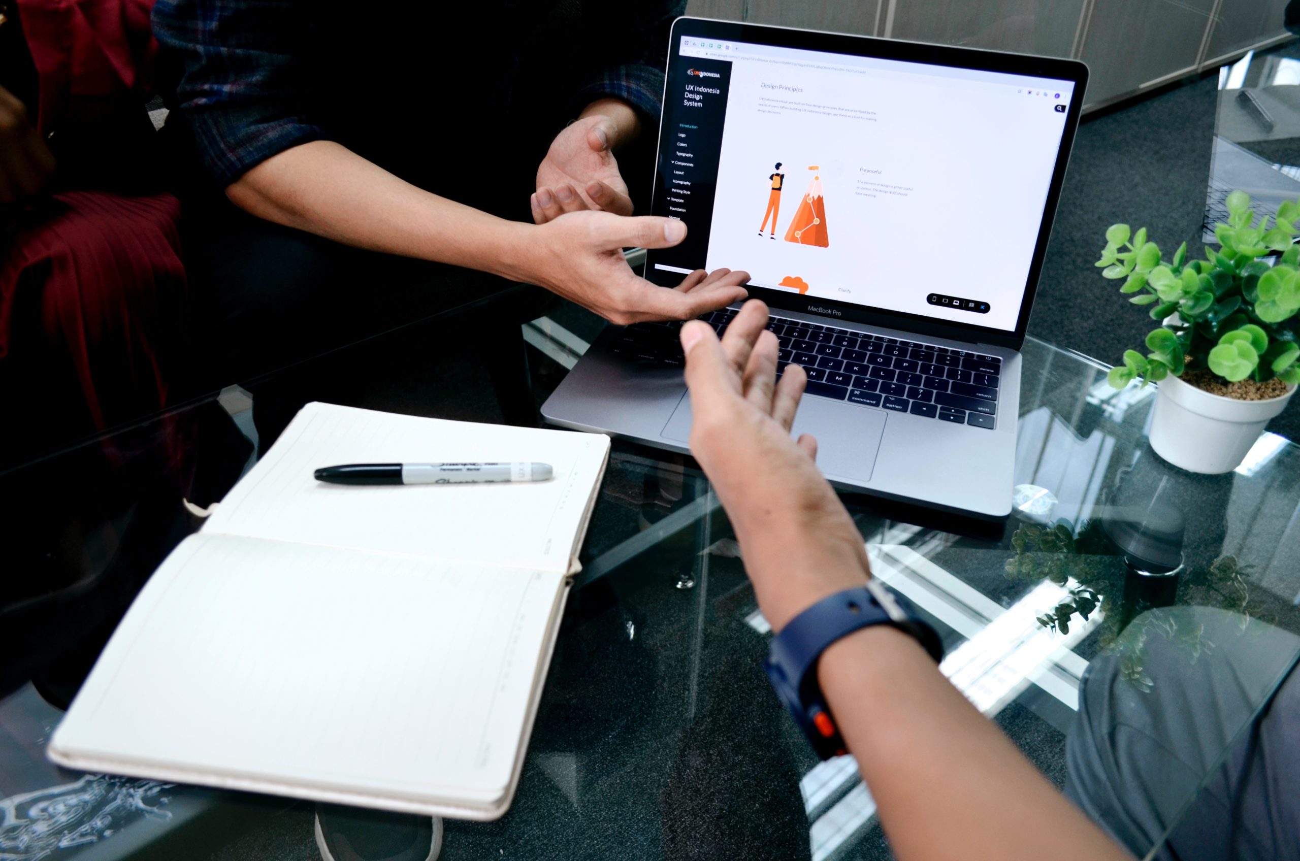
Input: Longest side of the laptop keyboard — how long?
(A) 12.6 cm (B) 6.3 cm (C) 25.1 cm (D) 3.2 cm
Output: (C) 25.1 cm
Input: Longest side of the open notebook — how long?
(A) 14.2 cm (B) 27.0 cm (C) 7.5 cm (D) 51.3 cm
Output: (B) 27.0 cm
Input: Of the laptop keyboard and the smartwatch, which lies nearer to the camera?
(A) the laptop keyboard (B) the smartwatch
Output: (B) the smartwatch
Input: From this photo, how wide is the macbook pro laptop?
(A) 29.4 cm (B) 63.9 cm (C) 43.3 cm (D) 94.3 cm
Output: (A) 29.4 cm
